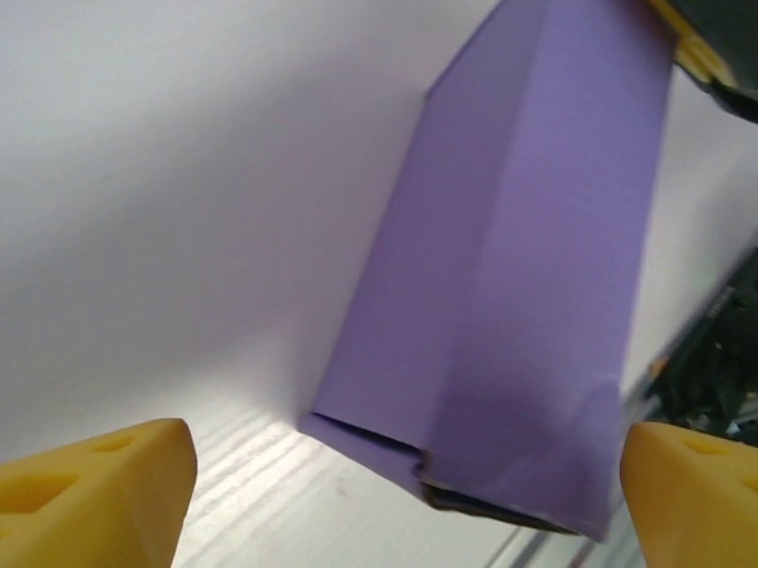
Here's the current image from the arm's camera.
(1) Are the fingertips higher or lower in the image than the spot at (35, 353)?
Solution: lower
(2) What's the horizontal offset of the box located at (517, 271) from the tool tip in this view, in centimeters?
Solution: right 2.0 cm
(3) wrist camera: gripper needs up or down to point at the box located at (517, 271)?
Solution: up
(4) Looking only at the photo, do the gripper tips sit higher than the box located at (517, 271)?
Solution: no
